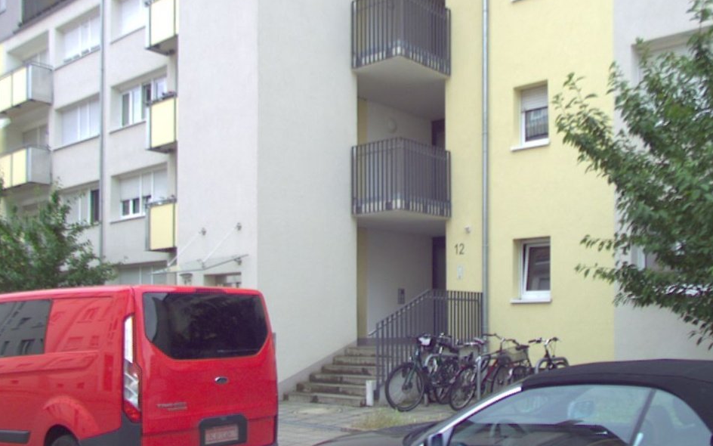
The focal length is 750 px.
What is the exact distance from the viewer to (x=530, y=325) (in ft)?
44.9

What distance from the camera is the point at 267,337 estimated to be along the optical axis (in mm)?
7196

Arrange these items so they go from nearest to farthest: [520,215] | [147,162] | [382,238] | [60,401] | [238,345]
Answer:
[60,401], [238,345], [520,215], [382,238], [147,162]

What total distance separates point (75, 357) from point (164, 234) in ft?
46.5

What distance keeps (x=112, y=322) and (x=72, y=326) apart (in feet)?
1.75

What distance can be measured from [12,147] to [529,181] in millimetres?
22524

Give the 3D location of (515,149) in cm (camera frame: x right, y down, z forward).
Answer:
(295, -131, 1424)

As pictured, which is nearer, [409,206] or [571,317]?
[571,317]

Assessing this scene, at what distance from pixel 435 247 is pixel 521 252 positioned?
13.2ft

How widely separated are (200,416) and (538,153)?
936 cm

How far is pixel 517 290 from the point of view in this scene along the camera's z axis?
1411 cm

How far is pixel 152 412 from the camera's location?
19.8ft

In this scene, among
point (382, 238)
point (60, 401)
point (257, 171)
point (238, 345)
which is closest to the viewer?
point (60, 401)

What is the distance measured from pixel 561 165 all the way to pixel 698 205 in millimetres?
5513

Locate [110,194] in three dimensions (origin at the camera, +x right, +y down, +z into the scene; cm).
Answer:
(-770, -84, 2392)

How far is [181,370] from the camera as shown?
6286 millimetres

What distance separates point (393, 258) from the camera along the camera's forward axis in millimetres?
17126

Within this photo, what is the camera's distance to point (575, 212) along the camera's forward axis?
43.7ft

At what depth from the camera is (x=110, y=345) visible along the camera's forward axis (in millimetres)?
6167

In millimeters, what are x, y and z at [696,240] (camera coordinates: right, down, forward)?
(3393, 171, 7544)

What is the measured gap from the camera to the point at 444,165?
49.9ft

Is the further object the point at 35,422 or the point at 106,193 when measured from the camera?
the point at 106,193
